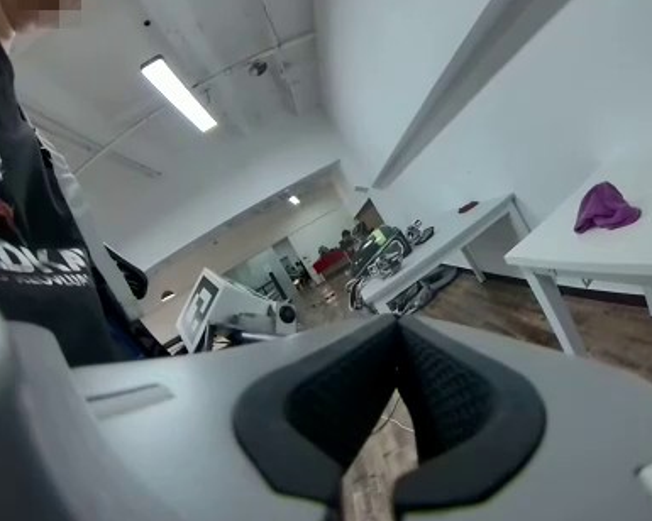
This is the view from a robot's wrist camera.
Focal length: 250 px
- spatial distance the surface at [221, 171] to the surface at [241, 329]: 4.04 meters.
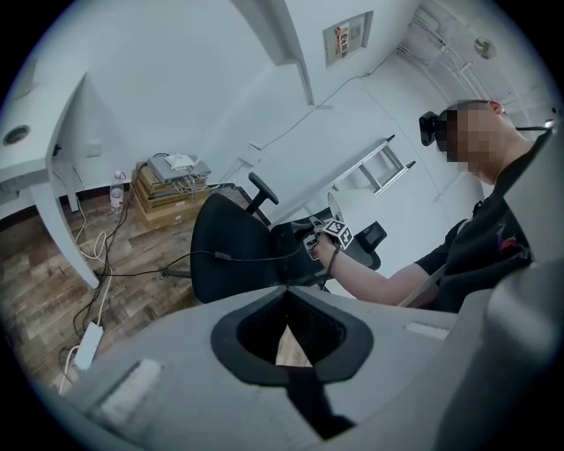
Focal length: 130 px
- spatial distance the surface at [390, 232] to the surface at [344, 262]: 1.52 meters.
